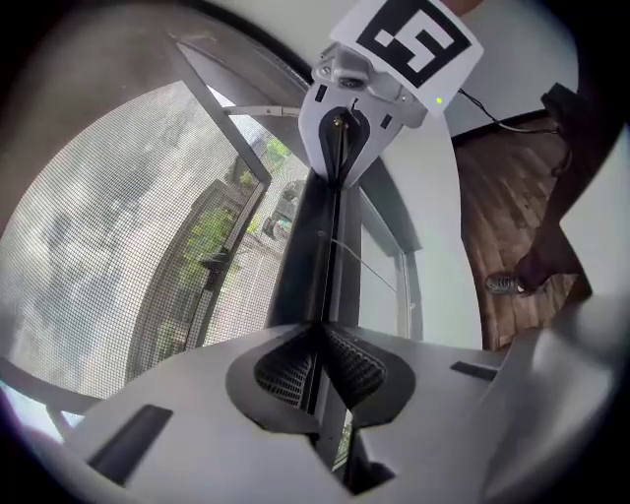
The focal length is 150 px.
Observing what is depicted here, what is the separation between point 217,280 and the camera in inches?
13.45

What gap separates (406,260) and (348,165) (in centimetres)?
92.5

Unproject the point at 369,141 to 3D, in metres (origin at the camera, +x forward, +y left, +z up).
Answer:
(0.119, -0.053, 0.105)

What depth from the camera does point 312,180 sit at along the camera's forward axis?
0.152 meters

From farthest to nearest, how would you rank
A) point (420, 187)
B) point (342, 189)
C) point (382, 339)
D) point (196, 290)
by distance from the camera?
point (420, 187) > point (196, 290) > point (342, 189) > point (382, 339)

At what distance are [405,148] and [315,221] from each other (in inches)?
19.68

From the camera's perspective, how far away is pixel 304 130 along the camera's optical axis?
120 mm

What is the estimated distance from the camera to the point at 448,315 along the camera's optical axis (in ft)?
1.861

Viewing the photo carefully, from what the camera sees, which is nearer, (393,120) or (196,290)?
(393,120)

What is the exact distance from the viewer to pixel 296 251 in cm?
12.2

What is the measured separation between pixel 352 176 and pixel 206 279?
1.285 feet

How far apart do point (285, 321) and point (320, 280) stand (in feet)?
0.139

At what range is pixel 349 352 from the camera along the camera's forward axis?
0.230ft

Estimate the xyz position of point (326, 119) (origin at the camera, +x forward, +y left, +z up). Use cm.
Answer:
(11.2, -1.1, 12.2)

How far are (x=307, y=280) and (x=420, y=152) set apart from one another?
0.572m

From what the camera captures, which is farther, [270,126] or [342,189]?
[270,126]

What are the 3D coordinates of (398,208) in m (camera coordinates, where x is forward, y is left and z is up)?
(0.622, -0.385, 0.196)

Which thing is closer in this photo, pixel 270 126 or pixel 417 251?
pixel 270 126

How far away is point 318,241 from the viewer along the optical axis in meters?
0.132

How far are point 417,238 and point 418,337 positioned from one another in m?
0.547

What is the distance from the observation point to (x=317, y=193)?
5.91 inches

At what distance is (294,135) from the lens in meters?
0.403

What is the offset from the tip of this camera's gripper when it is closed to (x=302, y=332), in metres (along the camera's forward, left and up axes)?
(-0.020, 0.016, 0.000)

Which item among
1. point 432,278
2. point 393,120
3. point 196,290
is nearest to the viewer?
point 393,120

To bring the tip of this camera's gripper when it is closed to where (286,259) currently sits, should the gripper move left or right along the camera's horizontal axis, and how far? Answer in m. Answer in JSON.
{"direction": "left", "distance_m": 0.030}

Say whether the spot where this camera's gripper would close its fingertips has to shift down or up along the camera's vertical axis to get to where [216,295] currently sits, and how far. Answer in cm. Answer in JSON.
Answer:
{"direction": "down", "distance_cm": 6.3}

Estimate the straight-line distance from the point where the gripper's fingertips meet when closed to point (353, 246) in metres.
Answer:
0.077
